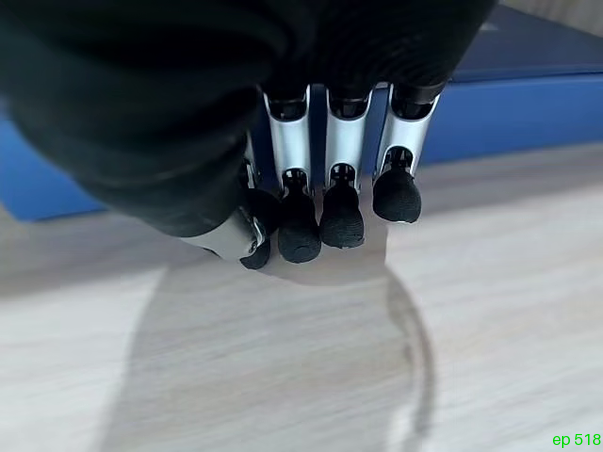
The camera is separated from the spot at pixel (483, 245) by 16.0 centimetres.
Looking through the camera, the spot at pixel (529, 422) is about 10.4 centimetres away.
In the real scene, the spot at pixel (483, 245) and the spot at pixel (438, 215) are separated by 2.8 centimetres, point to point.
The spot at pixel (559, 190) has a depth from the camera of 18.1 centimetres.
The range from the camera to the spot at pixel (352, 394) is 11.2 centimetres.
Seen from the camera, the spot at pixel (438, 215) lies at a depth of 17.1 centimetres.
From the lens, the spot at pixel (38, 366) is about 12.2 centimetres away.
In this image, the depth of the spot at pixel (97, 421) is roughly 10.8 centimetres.
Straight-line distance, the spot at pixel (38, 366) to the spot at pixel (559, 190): 28.8 centimetres.
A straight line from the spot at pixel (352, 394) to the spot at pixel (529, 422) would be 6.2 centimetres long.
